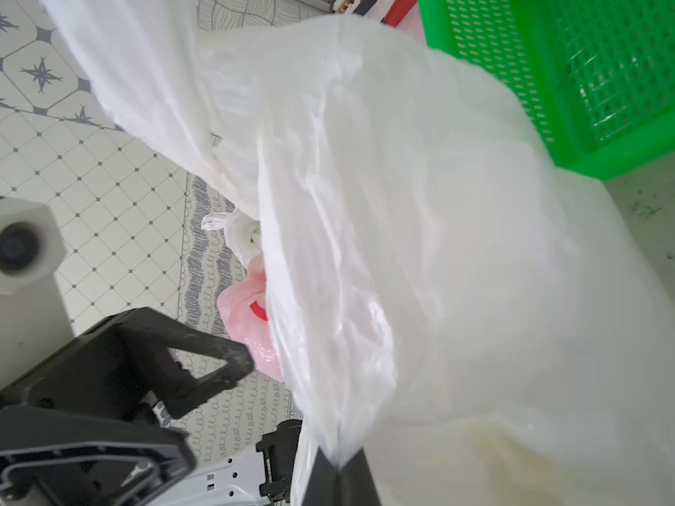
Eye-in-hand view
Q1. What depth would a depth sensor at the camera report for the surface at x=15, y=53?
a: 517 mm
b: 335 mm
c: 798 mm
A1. a

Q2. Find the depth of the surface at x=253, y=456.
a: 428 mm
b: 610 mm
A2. a

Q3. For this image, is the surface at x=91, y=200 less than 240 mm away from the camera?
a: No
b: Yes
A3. a

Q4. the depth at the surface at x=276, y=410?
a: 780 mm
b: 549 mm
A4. a

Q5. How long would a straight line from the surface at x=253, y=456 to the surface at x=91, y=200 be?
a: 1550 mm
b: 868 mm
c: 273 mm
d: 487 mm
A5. d

